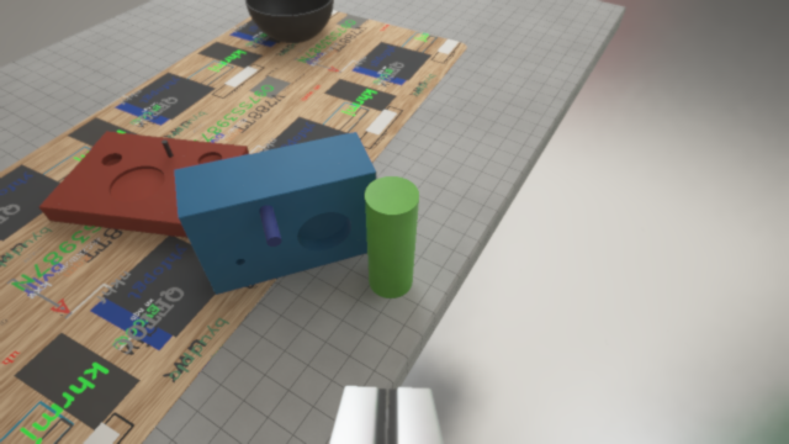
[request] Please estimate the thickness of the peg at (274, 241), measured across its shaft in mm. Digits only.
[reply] 8
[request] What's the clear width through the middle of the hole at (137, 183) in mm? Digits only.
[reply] 39
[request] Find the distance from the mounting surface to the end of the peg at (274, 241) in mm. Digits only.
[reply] 25
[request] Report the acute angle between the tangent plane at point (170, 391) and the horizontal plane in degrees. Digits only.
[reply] 0
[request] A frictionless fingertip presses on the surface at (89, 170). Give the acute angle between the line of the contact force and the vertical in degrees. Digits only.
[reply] 0
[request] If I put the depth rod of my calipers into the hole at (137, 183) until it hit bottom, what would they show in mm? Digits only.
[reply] 3
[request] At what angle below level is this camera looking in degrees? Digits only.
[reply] 48
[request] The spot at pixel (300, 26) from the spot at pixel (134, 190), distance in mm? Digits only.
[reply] 252
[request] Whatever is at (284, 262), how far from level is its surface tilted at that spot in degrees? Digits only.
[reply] 90
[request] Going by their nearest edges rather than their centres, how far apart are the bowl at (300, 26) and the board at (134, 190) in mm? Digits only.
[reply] 178
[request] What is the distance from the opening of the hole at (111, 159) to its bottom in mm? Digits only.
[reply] 6
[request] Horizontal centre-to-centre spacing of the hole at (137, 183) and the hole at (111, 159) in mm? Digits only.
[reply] 40
